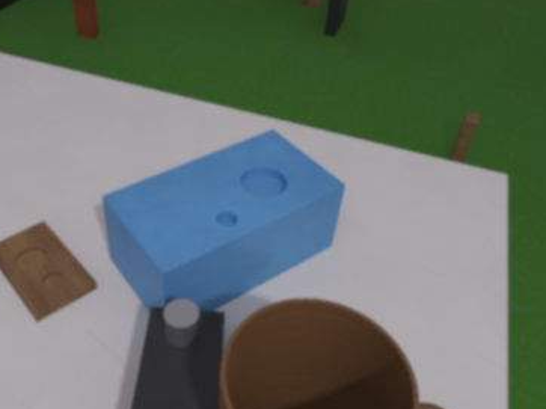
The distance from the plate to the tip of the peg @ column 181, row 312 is 2.0 centimeters.
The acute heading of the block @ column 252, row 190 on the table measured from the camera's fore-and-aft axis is 46 degrees.
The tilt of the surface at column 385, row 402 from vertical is 0 degrees.
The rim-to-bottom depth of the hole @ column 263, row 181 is 0.8 centimeters.
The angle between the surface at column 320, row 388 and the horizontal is 89 degrees.
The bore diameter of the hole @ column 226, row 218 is 1.5 centimeters.
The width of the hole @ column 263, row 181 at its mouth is 3.6 centimeters.
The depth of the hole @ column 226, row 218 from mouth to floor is 0.9 centimeters.
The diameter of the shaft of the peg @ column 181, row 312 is 2.1 centimeters.
